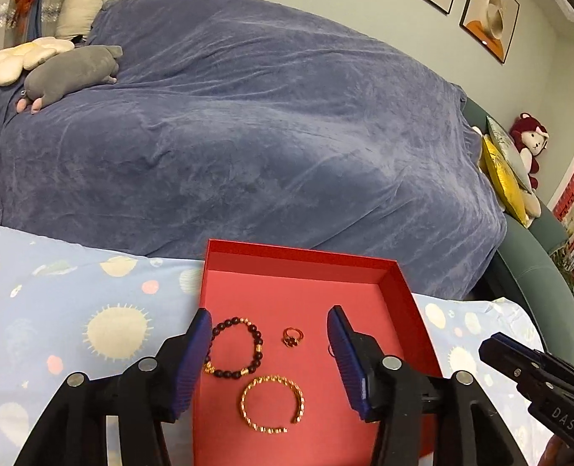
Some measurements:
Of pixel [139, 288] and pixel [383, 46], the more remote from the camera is pixel [383, 46].
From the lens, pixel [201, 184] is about 64 cm away.
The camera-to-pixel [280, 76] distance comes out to 86 cm.
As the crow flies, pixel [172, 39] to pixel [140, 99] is 46 cm.
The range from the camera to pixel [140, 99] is 65 cm.
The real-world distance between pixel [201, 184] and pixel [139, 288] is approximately 45 cm.
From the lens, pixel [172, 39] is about 82 cm away.
